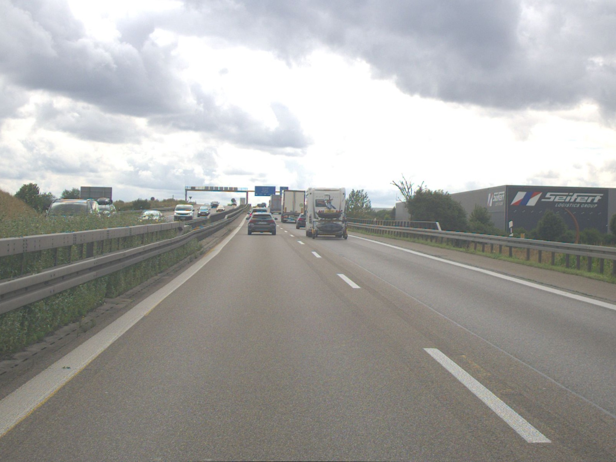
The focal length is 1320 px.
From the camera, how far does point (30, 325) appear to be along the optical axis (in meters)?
14.3

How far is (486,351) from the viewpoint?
48.4 feet

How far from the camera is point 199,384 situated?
11651 millimetres

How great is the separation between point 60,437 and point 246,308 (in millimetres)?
12044

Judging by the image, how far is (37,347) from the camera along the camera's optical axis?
47.8 ft

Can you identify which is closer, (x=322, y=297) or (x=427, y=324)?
(x=427, y=324)

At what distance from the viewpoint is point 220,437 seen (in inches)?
350

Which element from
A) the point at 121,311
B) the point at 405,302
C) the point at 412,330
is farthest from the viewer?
the point at 405,302

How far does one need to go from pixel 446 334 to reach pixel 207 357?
13.2 feet

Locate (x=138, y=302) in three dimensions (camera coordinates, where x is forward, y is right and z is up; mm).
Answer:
(21861, -2819, -1185)

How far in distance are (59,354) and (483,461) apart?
23.0 feet

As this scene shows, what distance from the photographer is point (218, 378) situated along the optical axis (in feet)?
39.7

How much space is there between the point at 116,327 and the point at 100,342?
2076 mm

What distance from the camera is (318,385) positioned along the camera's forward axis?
459 inches

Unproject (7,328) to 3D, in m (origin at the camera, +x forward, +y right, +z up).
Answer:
(13.08, -2.99, -0.96)

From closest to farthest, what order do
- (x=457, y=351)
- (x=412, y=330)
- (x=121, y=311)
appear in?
1. (x=457, y=351)
2. (x=412, y=330)
3. (x=121, y=311)

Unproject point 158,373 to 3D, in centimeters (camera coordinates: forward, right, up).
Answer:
(1242, -141, -133)

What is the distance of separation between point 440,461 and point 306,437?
121 centimetres

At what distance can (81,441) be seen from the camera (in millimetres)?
8708

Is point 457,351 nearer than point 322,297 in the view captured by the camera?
Yes

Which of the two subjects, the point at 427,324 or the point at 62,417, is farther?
the point at 427,324

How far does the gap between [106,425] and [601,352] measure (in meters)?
7.43

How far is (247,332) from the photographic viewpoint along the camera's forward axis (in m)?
16.7
